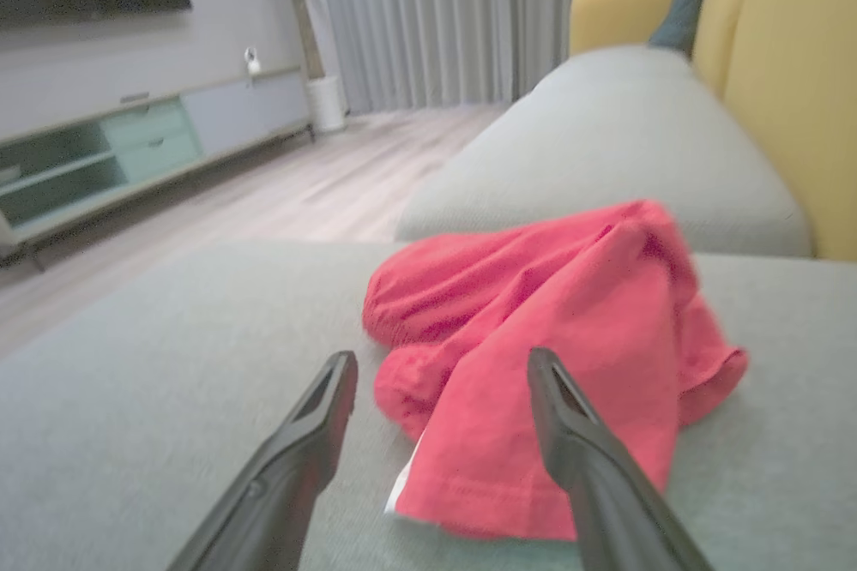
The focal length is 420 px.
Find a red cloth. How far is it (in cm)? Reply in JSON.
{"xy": [575, 285], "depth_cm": 17.8}
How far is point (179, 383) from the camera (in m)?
0.30
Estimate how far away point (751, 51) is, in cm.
92.8
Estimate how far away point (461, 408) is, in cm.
18.1
